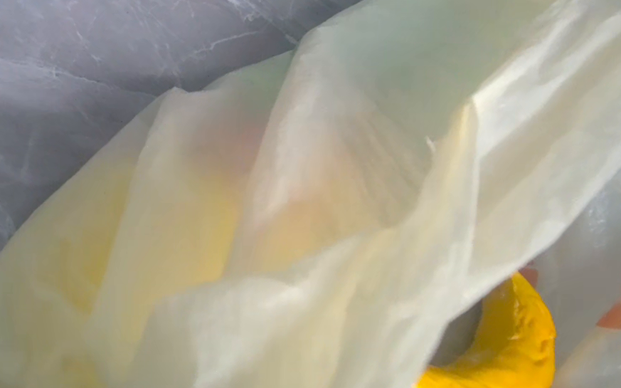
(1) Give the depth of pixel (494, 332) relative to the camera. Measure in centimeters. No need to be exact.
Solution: 26
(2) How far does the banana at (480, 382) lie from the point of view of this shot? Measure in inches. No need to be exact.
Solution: 9
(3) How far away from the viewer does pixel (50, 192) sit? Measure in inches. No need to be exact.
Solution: 7
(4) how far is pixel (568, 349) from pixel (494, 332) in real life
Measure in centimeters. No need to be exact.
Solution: 4
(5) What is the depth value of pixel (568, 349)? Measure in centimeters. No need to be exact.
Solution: 28
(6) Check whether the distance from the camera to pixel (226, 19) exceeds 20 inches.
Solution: No.
